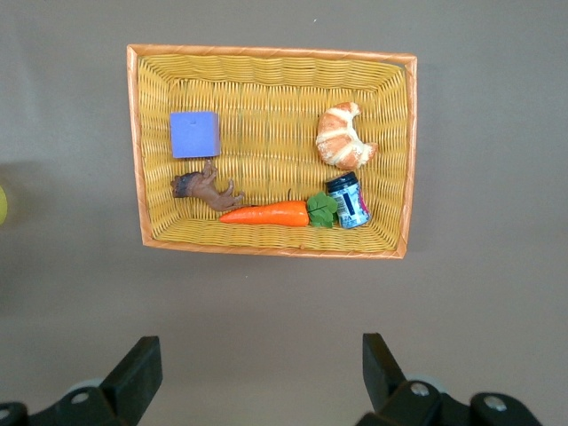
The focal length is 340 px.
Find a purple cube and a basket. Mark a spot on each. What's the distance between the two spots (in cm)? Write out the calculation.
Purple cube: pixel (193, 129), depth ≈ 47.9 cm
Basket: pixel (269, 95), depth ≈ 52.6 cm
Offset in the image plane ≈ 12.1 cm
Depth offset = 52.6 - 47.9 = 4.7 cm
Distance = √(offset in the image plane² + depth offset²) = √(12.1² + 4.7²) = 13.0 cm
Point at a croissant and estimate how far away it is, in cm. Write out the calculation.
Pixel: (342, 150)
Edge pixels: (328, 110), (357, 167)
Span in the image = √((357 - 328)² + (167 - 110)²) = 64 px
Physical span ≈ 9.3 cm
Depth = focal length · physical span / span in the image = 340 · 9.3 / 64 = 49.4 cm
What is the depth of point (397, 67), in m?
0.465
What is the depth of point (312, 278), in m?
0.570
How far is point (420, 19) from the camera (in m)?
0.506
